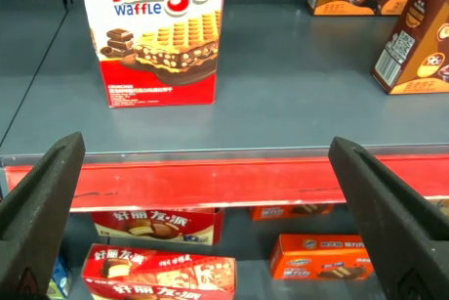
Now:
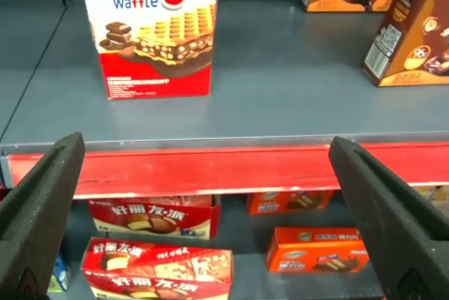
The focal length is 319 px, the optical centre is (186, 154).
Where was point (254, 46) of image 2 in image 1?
[260, 51]
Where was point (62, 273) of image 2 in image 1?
[63, 279]
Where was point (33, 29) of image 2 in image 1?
[34, 33]
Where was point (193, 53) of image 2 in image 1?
[198, 60]
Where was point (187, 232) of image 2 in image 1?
[190, 237]
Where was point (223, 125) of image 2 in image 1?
[228, 135]
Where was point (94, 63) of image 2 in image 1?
[95, 69]
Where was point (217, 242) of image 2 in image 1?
[220, 249]
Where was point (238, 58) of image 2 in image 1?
[244, 63]
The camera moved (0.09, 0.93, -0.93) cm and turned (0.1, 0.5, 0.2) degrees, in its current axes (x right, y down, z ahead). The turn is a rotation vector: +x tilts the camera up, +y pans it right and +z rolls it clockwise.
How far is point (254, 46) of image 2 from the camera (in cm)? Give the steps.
Match in image 1: (260, 51)
Lens distortion: small
Without the rotation = (260, 51) rotated by (-0.1, -0.5, -0.2) degrees = (257, 52)
Disparity in y = 52 - 46 = 6 px, too small to triangulate
Depth by eye ≈ 35.7 cm
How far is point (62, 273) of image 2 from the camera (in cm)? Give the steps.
Match in image 1: (63, 279)
Lens distortion: small
Without the rotation = (63, 279) rotated by (-0.1, -0.5, -0.2) degrees = (60, 281)
Disparity in y = 281 - 273 = 8 px, too small to triangulate
Depth by eye ≈ 53.8 cm
